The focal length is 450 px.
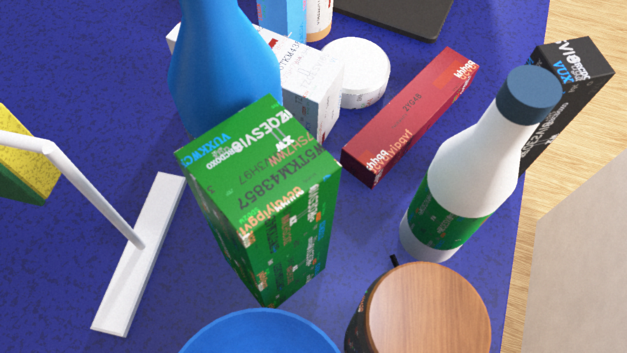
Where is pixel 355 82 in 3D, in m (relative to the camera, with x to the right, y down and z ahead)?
(0.047, -0.104, 0.494)

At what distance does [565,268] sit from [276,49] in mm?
1010

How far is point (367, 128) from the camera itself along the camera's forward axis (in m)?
0.466

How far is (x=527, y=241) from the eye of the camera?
1358 millimetres

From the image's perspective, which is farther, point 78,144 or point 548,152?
point 548,152

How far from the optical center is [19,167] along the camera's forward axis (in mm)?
340

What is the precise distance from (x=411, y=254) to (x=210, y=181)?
0.255m

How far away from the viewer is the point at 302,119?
44.4 centimetres

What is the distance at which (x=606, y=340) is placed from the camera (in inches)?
33.82

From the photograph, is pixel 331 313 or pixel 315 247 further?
pixel 331 313

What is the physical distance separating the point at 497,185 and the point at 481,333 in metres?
0.096

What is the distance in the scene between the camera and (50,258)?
42.9cm

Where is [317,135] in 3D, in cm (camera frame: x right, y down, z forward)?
(0.4, -4.2, 45.7)

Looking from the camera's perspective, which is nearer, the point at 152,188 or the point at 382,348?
the point at 382,348

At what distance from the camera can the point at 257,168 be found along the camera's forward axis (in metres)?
0.250

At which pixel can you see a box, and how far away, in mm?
[265, 197], 242 mm

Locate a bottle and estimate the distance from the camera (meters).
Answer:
(477, 167), 0.295 meters

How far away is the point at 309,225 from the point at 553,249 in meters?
1.139

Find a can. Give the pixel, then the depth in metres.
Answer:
[360,71], 0.502 metres

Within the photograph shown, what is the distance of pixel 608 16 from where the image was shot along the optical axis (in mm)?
1824
